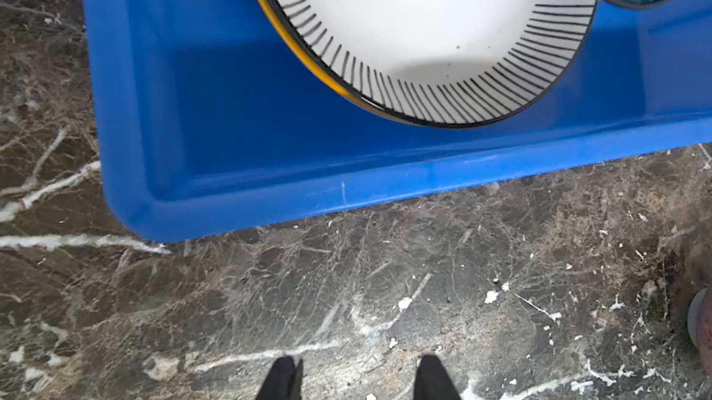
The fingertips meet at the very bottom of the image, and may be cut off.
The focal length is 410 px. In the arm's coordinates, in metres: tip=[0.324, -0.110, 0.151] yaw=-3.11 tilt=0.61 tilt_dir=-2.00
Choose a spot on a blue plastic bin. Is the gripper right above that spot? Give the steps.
Blue plastic bin: pixel (233, 144)
Spot straight below the gripper: (275, 264)
Gap right in the picture ≈ -0.024 m
Gap up in the picture ≈ 0.063 m
Picture right, in the arm's axes = (cos(yaw), sin(yaw)) = (cos(-3.11), sin(-3.11)) = (-1.000, -0.032)
Picture up, in the arm's axes = (-sin(yaw), cos(yaw)) = (0.032, -1.000)
Move = gap right * picture right + gap up * picture up = -0.024 * (-1.000, -0.032) + 0.063 * (0.032, -1.000) = (0.026, -0.062) m
Target = tip + move = (0.324, -0.110) + (0.026, -0.062) = (0.350, -0.172) m
Length of the move = sqrt(0.026^2 + (-0.062)^2) = 0.067 m
Lined up (within 0.02 m)? 0.067 >= 0.02, so no
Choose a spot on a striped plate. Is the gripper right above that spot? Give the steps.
Striped plate: pixel (436, 56)
Spot straight below the gripper: (275, 264)
Gap right in the picture ≈ 0.081 m
Gap up in the picture ≈ 0.109 m
Picture right, in the arm's axes = (cos(yaw), sin(yaw)) = (cos(-3.11), sin(-3.11)) = (-1.000, -0.032)
Picture up, in the arm's axes = (-sin(yaw), cos(yaw)) = (0.032, -1.000)
Move = gap right * picture right + gap up * picture up = 0.081 * (-1.000, -0.032) + 0.109 * (0.032, -1.000) = (-0.078, -0.112) m
Target = tip + move = (0.324, -0.110) + (-0.078, -0.112) = (0.246, -0.222) m
Length of the move = sqrt((-0.078)^2 + (-0.112)^2) = 0.136 m
Lined up (within 0.02 m)? 0.136 >= 0.02, so no
